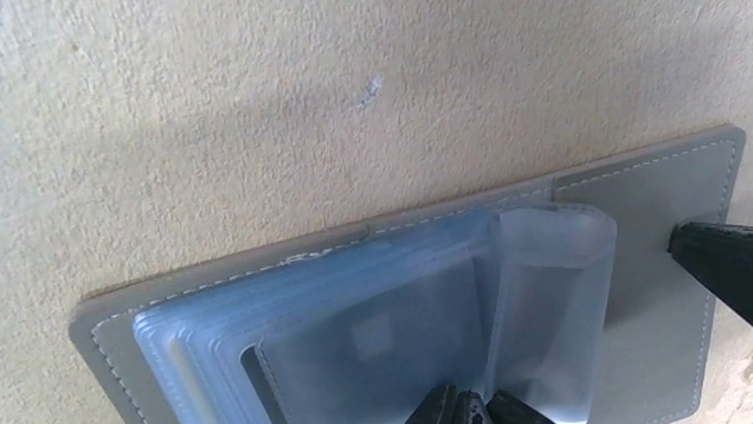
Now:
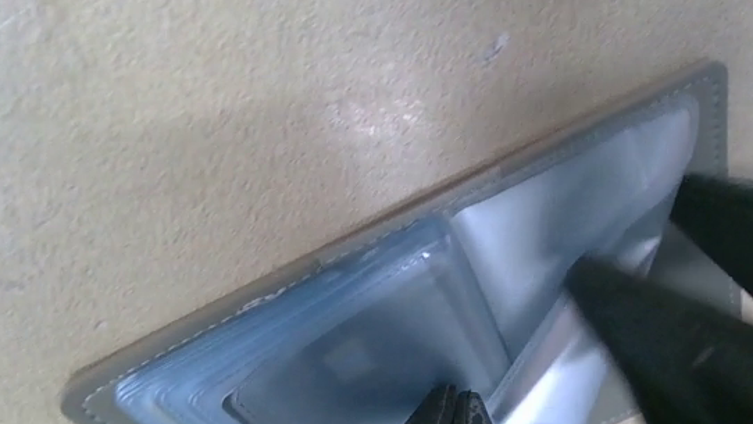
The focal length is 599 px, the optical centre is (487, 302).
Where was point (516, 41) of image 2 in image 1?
[388, 82]
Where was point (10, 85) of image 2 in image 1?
out of view
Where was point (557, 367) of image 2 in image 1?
hidden
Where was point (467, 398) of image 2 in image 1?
on the gripper
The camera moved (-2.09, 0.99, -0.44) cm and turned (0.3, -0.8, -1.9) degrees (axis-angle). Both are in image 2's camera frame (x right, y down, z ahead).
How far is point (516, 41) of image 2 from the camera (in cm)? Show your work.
Match in image 1: (388, 82)
Lens distortion: small
Corrected for the turn = (388, 82) rotated by (-0.3, 0.8, 1.9) degrees = (404, 83)
Disparity in x = 404 − 516 = -112 px
Pixels from centre = 404 − 487 = -83 px
Depth = (focal length × move right − pixels from centre × move ahead) / disparity = (599 × (-2.09) − (-83) × (-0.44)) / (-112) = (-1251.91 − 36.52) / (-112) = -1288.43 / (-112) = 11.5 cm
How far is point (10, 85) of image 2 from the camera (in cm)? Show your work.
Match in image 1: out of view, so can't triangulate
Depth ≈ 8.8 cm
